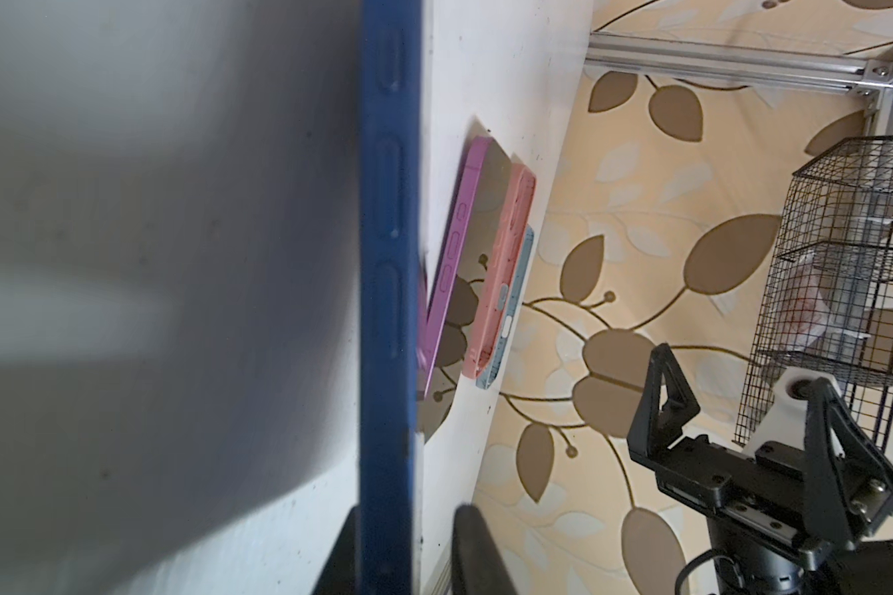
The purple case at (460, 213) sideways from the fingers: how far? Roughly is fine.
Right 0.02 metres.
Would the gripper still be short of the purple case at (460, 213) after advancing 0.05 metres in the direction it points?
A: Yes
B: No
A
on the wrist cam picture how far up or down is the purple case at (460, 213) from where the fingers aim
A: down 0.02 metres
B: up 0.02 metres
B
